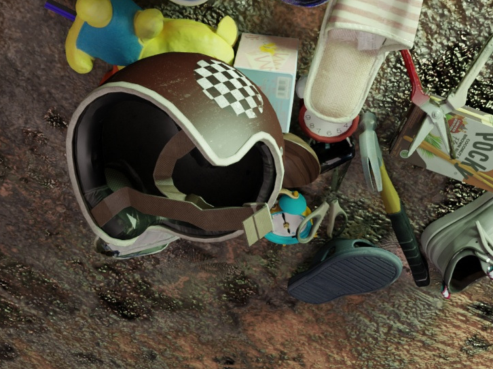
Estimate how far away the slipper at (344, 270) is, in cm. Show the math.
Edge pixels: (287, 287), (401, 260)
Real size across the view ≈ 19.5 cm
Apparent size = √((401 - 287)² + (287 - 260)²) = 117 px
Focal length ≈ 620 px
Distance from the camera = focal length · real size / apparent size = 620 · 19.5 / 117 = 103.3 cm
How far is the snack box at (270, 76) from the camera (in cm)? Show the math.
Edge pixels: (283, 37), (283, 132)
Real size across the view ≈ 12.5 cm
Apparent size = 132 - 37 = 95 px
Distance from the camera = focal length · real size / apparent size = 620 · 12.5 / 95 = 81.6 cm
